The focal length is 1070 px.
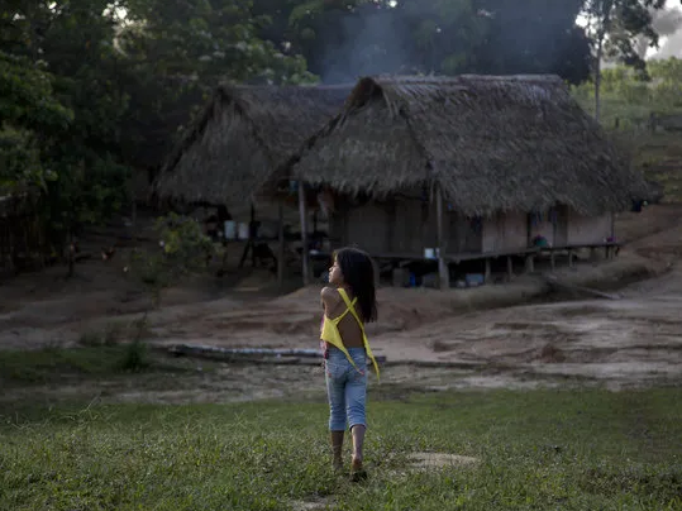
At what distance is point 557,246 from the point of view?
2348 centimetres

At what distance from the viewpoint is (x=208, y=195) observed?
23540mm

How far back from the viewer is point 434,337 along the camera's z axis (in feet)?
55.2

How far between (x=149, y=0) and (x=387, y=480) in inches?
828

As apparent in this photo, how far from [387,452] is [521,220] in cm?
1578

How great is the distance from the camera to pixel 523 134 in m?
22.0

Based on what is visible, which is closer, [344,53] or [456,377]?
[456,377]

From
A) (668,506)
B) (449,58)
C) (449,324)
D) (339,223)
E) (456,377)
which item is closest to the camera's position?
(668,506)

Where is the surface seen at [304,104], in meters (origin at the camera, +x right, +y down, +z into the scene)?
(-0.85, -3.50, 24.71)

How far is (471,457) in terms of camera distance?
7.26m

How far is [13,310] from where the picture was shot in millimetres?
20260

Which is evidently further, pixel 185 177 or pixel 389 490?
pixel 185 177

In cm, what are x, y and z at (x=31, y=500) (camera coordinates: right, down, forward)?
(-167, 132, 576)

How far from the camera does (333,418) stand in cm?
659

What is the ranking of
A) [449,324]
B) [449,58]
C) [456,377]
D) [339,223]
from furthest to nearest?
[449,58] → [339,223] → [449,324] → [456,377]

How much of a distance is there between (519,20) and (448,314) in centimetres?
1483

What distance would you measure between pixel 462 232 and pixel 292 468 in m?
14.9

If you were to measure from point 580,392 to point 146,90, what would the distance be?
660 inches

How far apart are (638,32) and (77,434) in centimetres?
2821

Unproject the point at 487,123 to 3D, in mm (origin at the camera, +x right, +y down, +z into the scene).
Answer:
(2955, -2662, 21457)

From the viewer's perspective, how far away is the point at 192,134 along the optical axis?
24267mm

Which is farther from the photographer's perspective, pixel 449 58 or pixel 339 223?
pixel 449 58

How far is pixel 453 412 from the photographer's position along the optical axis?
11.2 meters
